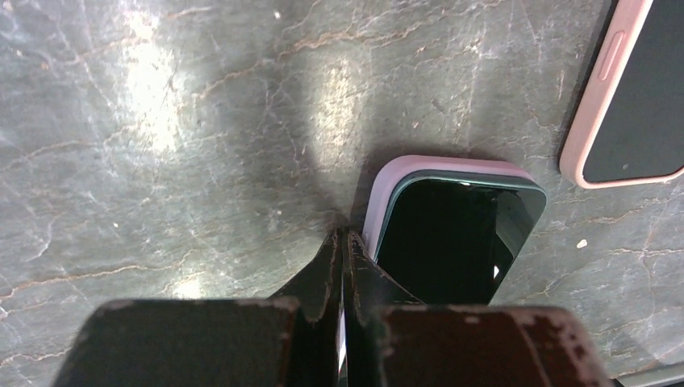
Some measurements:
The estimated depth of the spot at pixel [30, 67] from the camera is 97 mm.
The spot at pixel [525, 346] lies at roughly 31 mm from the camera.
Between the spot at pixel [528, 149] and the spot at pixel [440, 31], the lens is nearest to the spot at pixel [440, 31].
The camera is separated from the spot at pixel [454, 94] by 134 mm.
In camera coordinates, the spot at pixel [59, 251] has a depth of 124 mm.
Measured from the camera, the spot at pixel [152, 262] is 135 mm away.
